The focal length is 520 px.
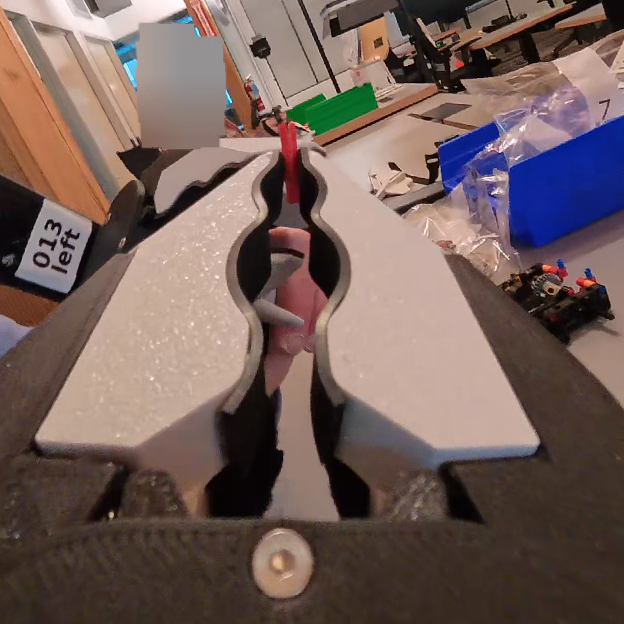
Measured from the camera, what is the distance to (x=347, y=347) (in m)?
0.08

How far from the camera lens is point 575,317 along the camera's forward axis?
0.44m

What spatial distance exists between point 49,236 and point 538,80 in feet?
1.70

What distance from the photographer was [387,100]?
2055 mm

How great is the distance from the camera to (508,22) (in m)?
4.43

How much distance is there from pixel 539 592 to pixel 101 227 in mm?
260

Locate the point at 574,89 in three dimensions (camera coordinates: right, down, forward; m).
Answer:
(0.275, -0.238, 0.520)

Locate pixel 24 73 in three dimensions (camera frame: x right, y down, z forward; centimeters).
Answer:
(-43.8, -36.5, 70.9)

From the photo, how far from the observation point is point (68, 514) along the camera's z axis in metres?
0.06

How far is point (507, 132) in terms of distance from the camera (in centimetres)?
53.6

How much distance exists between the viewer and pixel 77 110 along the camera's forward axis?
4320 millimetres

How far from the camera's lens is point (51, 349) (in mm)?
77

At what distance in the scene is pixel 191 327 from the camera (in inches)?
3.18

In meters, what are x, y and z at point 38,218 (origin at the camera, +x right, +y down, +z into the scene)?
(-0.130, -0.046, 0.236)
